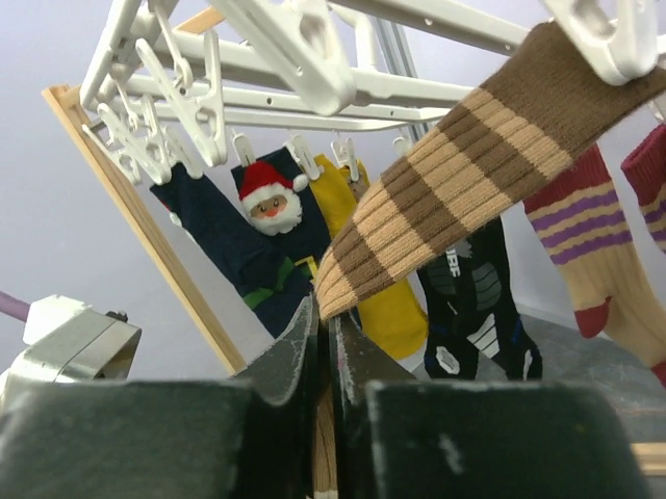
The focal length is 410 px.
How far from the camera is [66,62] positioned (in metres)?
0.494

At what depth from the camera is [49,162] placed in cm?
49.5

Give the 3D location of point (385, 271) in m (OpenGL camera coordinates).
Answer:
(0.014, -0.006, -0.109)

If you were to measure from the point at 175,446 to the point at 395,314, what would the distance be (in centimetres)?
52.8

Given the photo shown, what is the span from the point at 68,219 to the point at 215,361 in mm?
283

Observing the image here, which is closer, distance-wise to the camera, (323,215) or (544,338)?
(323,215)

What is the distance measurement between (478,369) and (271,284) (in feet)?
0.966

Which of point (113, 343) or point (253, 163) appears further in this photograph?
point (253, 163)

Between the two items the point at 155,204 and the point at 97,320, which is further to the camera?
the point at 155,204

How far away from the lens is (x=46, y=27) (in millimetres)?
480

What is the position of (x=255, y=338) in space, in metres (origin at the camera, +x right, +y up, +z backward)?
(-0.120, -0.140, -0.647)

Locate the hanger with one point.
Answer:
(343, 88)

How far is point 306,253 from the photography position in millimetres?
457

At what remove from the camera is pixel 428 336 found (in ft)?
1.816

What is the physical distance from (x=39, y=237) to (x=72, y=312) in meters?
0.429

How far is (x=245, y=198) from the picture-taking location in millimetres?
415

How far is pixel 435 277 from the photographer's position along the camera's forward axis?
51.7 centimetres

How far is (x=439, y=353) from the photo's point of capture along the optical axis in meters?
0.534
